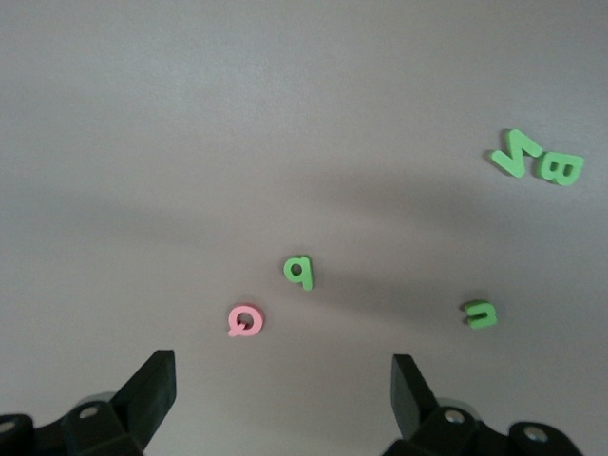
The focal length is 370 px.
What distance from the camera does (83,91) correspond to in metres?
0.317

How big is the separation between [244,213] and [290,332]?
0.125m

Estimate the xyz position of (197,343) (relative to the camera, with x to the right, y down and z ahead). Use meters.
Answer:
(-0.112, 0.113, 0.373)

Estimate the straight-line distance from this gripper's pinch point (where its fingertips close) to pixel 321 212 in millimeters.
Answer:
187

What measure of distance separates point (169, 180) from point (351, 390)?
0.274 metres

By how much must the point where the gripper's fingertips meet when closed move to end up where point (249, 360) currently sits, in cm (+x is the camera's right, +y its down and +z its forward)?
(-4.8, 6.8, 21.0)

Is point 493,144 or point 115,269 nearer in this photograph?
point 493,144

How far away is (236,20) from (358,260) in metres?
0.228

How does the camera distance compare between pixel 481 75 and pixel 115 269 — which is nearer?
pixel 481 75

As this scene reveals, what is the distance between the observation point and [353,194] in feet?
1.069

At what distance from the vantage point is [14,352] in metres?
0.389

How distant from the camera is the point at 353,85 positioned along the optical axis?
304mm

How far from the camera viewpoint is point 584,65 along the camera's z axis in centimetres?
28.9

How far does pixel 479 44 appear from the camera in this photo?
0.952 feet

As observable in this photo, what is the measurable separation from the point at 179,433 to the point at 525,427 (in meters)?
0.402

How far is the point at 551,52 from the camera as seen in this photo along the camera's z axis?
0.289m

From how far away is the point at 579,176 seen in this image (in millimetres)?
310

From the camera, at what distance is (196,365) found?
0.379 meters

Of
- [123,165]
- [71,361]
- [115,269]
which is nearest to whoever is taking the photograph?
[123,165]

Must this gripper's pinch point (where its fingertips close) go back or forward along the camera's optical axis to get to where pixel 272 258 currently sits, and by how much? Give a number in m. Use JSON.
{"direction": "forward", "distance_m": 0.182}

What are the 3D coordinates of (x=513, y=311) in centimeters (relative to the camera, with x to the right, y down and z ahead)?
(19.4, 7.4, 34.3)

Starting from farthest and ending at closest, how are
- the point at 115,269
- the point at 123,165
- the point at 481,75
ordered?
the point at 115,269
the point at 123,165
the point at 481,75

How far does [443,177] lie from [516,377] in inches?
8.49

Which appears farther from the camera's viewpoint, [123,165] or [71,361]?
[71,361]

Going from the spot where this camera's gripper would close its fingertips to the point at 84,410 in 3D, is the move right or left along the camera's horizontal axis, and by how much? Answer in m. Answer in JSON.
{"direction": "left", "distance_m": 0.053}

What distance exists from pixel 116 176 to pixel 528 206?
369 mm

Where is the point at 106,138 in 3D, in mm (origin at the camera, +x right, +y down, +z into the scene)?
(-179, -84, 326)
